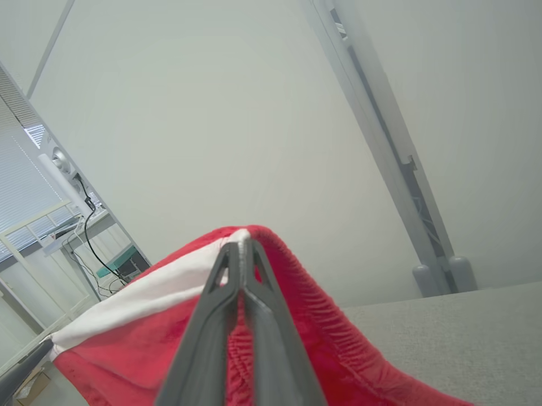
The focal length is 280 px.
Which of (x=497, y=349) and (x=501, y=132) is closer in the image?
(x=497, y=349)

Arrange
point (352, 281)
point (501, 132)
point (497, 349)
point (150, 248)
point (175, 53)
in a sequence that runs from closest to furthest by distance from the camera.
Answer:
1. point (497, 349)
2. point (501, 132)
3. point (175, 53)
4. point (352, 281)
5. point (150, 248)

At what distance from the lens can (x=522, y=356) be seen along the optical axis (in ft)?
0.910

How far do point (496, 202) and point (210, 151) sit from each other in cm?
62.0

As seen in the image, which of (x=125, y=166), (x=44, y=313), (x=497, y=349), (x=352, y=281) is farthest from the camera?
(x=44, y=313)

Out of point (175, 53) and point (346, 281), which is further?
point (346, 281)

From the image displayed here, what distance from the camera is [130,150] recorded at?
2.755 feet

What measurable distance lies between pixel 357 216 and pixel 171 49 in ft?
1.896

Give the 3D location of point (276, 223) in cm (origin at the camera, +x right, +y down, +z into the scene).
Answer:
(1.3, 5.7, 75.9)

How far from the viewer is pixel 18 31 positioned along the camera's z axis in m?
0.777

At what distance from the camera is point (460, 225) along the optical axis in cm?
60.4

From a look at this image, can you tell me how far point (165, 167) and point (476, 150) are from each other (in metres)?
0.737

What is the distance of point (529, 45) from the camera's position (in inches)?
17.58

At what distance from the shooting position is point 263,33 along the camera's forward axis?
1.867 feet

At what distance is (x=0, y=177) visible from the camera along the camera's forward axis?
6.636 ft

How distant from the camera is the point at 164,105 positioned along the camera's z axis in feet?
2.374

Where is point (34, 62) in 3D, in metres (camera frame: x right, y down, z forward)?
(-0.739, -0.445, 0.814)

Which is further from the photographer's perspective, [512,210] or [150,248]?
[150,248]

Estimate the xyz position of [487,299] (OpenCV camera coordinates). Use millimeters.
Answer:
(272, 122, 366)

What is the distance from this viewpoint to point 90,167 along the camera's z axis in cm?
95.8

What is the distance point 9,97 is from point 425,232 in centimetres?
314.5

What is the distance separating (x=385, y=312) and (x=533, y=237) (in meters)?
0.364

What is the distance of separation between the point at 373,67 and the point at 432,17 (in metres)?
0.104
